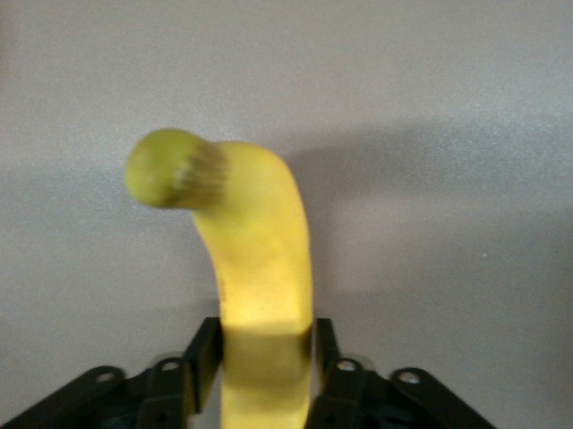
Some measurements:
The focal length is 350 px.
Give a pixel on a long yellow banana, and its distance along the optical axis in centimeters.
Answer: (256, 286), 13.2 cm
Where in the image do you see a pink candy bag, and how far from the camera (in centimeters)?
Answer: I can't answer that: there isn't a pink candy bag in the photo.
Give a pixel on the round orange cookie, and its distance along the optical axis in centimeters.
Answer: I can't answer that: there isn't a round orange cookie in the photo.
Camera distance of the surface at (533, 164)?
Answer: 15.8 cm
